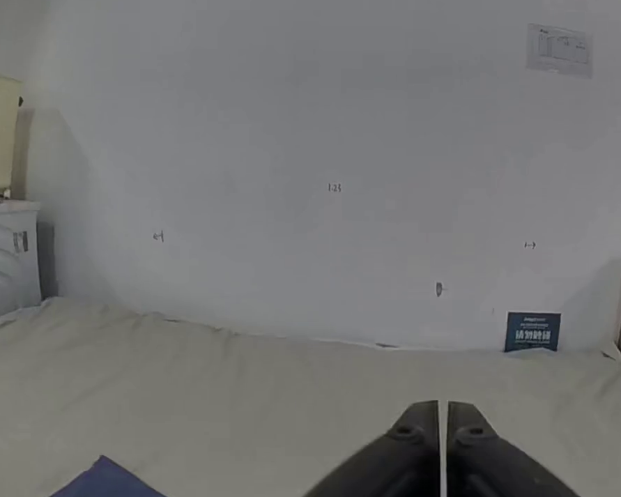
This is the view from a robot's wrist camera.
Relative to the camera, pixel x=143, y=126 is deeper than pixel x=143, y=345 by 318 mm.
Pixel x=376, y=160 lies at a distance from pixel x=143, y=345 of about 862 mm.
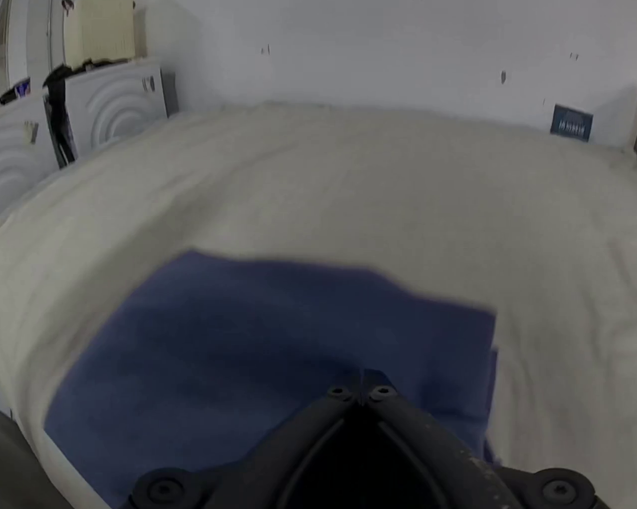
Relative to the camera, pixel x=535, y=139 is deeper than pixel x=518, y=465 by 468 mm.
Pixel x=167, y=59 lies at a distance from pixel x=535, y=139 of about 1796 mm.
